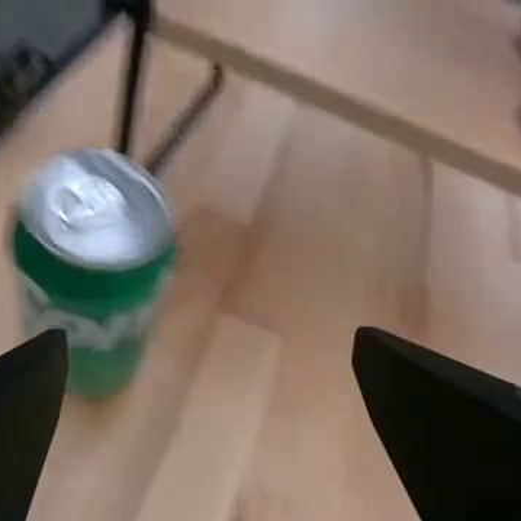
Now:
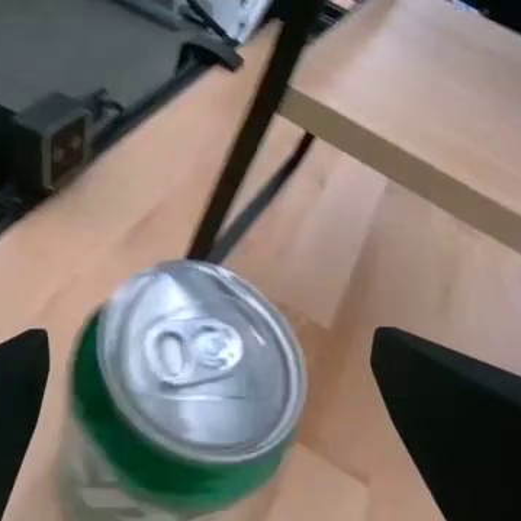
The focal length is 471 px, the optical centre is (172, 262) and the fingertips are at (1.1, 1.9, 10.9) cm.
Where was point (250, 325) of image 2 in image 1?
[128, 185]
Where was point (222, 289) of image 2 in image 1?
[108, 163]
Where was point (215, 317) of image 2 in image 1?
[101, 180]
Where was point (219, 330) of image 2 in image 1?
[103, 187]
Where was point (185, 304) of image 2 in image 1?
[78, 173]
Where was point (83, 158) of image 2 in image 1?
[17, 105]
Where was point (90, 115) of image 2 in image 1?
[15, 64]
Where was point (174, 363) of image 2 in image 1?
[73, 211]
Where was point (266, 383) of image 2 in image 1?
[141, 221]
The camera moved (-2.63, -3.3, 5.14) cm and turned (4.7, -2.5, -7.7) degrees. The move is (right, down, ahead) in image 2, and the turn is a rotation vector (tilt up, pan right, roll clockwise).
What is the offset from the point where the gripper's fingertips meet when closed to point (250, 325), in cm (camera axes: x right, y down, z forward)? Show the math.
Match in image 1: (128, 185)
Lens distortion: small
Without the rotation = (128, 185) rotated by (-4.7, 2.5, 7.7) degrees = (157, 221)
Shift in y = 221 - 325 = -104 px
Pixels from centre = 221 - 262 = -41 px
Depth = (focal length · move down - pixels from centre · move ahead) / shift = (471 · (-3.3) - (-41) · 5.14) / (-104) = (-1554.3 - (-210.74)) / (-104) = -1343.56 / (-104) = 12.9 cm
Right of the camera = (x - centre x) · depth / focal length = (250 - 172) · 12.9 / 471 = 2.1 cm
Down from the camera = (y - centre y) · depth / focal length = (325 - 262) · 12.9 / 471 = 1.7 cm
Offset = (right, down, depth) - fingertips = (2.1, 1.7, 12.9) - (1.1, 1.9, 10.9) = (1.0, -0.2, 2.0) cm
Between the fingers? no
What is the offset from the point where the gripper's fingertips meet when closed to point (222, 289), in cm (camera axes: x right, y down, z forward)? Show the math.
Match in image 1: (108, 163)
Lens distortion: small
Without the rotation = (108, 163) rotated by (-4.7, 2.5, 7.7) degrees = (141, 197)
Shift in y = 197 - 289 = -92 px
Pixels from centre = 197 - 262 = -65 px
Depth = (focal length · move down - pixels from centre · move ahead) / shift = (471 · (-3.3) - (-65) · 5.14) / (-92) = (-1554.3 - (-334.1)) / (-92) = -1220.2 / (-92) = 13.3 cm
Right of the camera = (x - centre x) · depth / focal length = (222 - 172) · 13.3 / 471 = 1.4 cm
Down from the camera = (y - centre y) · depth / focal length = (289 - 262) · 13.3 / 471 = 0.8 cm
Offset = (right, down, depth) - fingertips = (1.4, 0.8, 13.3) - (1.1, 1.9, 10.9) = (0.3, -1.1, 2.4) cm
Between the fingers? no
